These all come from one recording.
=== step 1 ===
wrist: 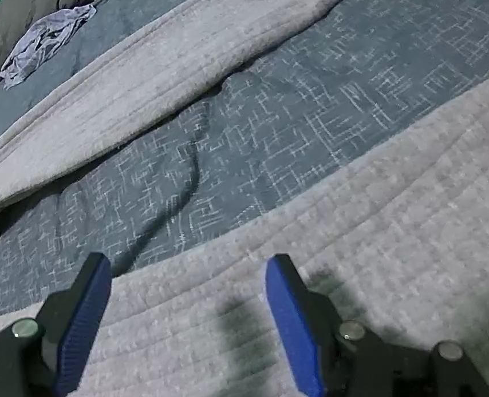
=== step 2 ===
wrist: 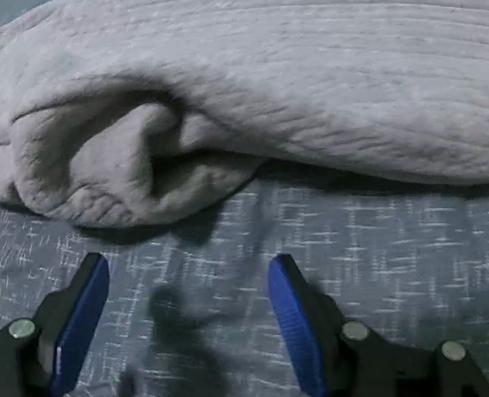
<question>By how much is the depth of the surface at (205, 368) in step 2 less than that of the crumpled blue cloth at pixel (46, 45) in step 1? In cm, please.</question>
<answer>48.8 centimetres.</answer>
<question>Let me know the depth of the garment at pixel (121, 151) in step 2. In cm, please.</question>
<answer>12.9 centimetres.</answer>
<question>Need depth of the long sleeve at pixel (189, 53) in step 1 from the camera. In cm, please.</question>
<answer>29.1 centimetres.</answer>
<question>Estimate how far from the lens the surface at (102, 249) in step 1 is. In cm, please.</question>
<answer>22.8 centimetres.</answer>
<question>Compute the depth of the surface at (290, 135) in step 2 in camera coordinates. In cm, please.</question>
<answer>12.8 centimetres.</answer>
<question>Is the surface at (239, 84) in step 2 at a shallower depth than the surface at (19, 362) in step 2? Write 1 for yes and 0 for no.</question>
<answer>0</answer>
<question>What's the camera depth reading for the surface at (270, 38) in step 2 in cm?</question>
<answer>19.3 centimetres.</answer>
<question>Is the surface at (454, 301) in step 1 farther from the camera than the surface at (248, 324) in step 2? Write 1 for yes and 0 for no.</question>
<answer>0</answer>
